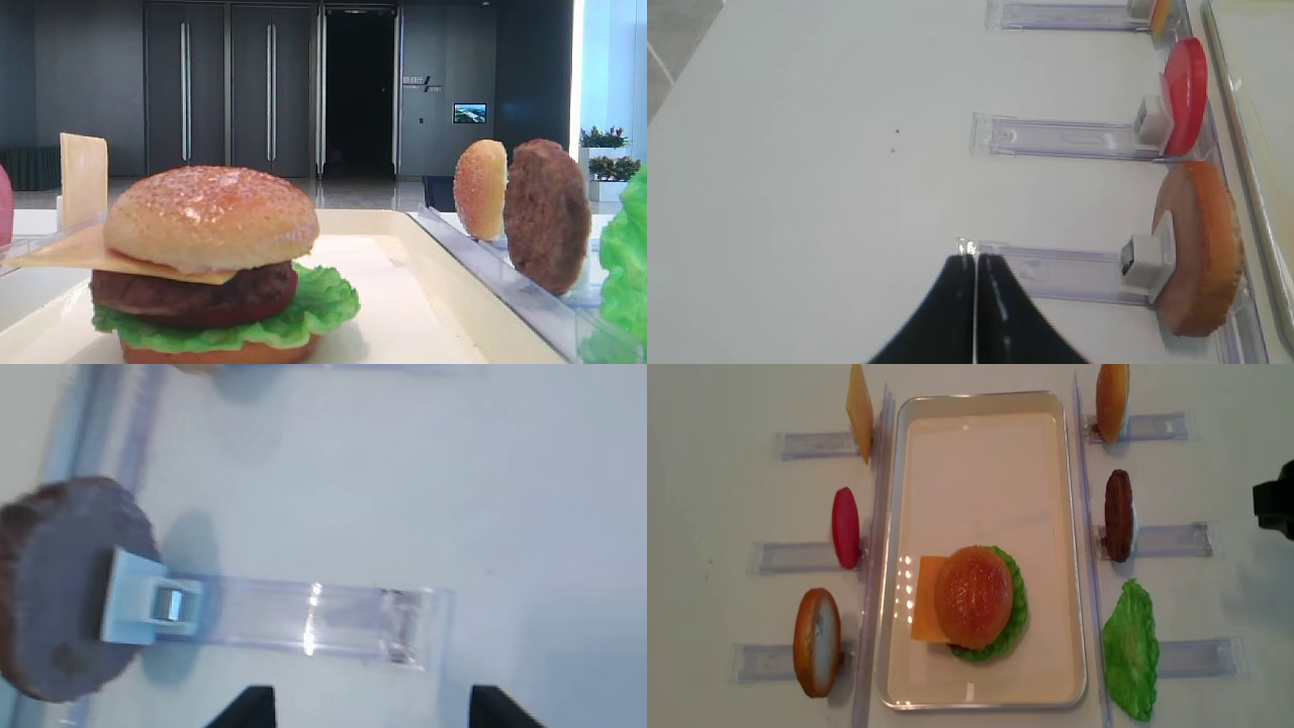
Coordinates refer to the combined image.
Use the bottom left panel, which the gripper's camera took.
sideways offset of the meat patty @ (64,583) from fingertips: 10.9 cm left
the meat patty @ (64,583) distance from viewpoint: 20.2 cm
